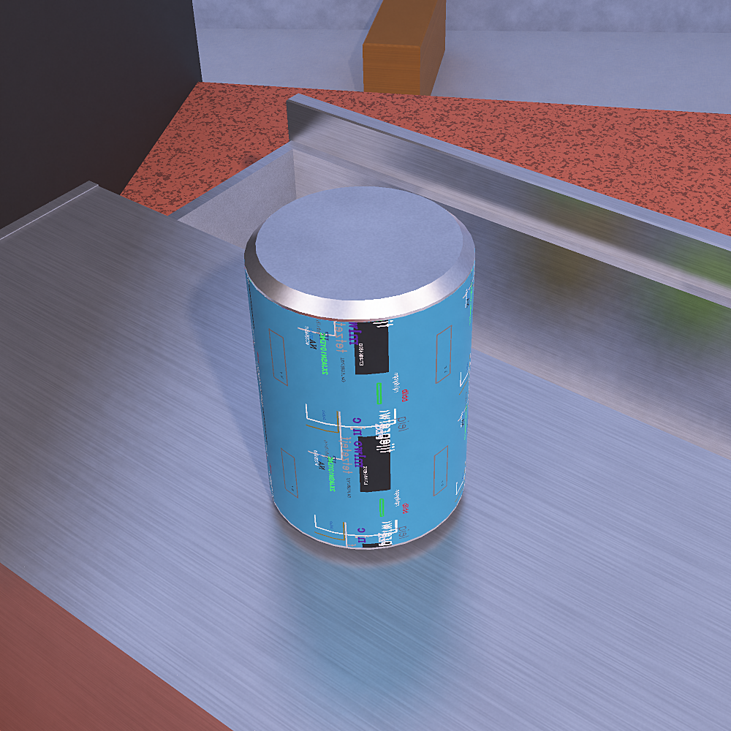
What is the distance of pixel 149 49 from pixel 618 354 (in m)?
0.529

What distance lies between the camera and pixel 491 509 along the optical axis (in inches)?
16.13

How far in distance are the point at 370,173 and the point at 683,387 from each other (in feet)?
0.740

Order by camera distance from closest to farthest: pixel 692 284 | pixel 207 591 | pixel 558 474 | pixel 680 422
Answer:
1. pixel 207 591
2. pixel 558 474
3. pixel 692 284
4. pixel 680 422

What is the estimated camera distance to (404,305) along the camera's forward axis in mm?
328

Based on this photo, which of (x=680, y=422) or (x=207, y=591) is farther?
(x=680, y=422)

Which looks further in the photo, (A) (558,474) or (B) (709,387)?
(B) (709,387)

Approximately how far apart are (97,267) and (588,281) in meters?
0.264

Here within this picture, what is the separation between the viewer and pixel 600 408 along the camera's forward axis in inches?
17.76

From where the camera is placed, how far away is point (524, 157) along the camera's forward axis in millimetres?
946

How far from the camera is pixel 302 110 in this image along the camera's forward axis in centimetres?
69.1

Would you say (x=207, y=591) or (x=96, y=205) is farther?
(x=96, y=205)

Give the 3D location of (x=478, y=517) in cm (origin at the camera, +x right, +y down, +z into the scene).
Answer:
(4.2, 5.6, 40.7)

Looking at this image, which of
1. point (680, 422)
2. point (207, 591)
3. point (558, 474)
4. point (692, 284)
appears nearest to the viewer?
point (207, 591)

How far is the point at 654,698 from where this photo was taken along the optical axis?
0.347 m

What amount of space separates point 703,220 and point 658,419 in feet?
0.943

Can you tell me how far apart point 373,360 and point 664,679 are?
0.453ft

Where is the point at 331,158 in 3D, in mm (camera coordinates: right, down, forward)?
(-21, -130, 693)

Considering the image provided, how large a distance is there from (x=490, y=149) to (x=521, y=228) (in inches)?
13.80

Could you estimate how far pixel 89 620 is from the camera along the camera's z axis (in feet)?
1.231

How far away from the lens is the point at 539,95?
2.806 meters

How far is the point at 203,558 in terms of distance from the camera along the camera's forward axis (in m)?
0.395

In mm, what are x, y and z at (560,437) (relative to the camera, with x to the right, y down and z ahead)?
(77, 29, 439)
